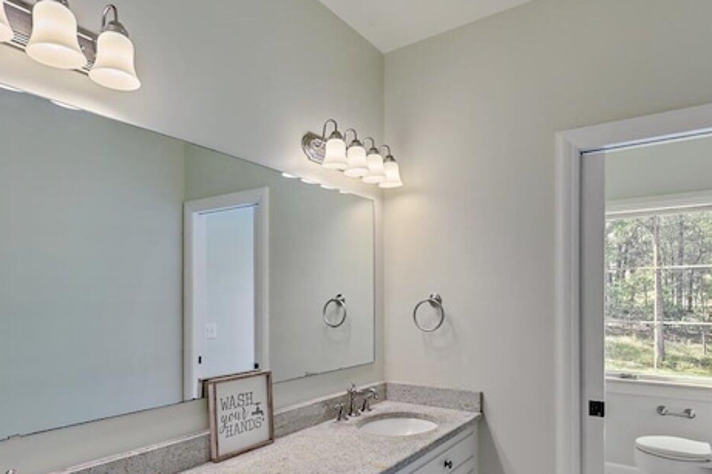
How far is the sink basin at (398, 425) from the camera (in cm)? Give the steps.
Edges: (359, 427), (437, 426)
Real size ≈ 37.1 cm
Size in the image = √((437 − 359)² + (427 − 426)²) = 78 px
Focal length ≈ 460 px
Depth = focal length × real size ÷ size in the image = 460 × 37.1 ÷ 78 = 218.8 cm
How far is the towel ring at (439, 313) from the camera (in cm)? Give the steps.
Edges: (430, 293), (430, 333)
Real size ≈ 19.8 cm
Size in the image = 333 − 293 = 40 px
Depth = focal length × real size ÷ size in the image = 460 × 19.8 ÷ 40 = 227.7 cm
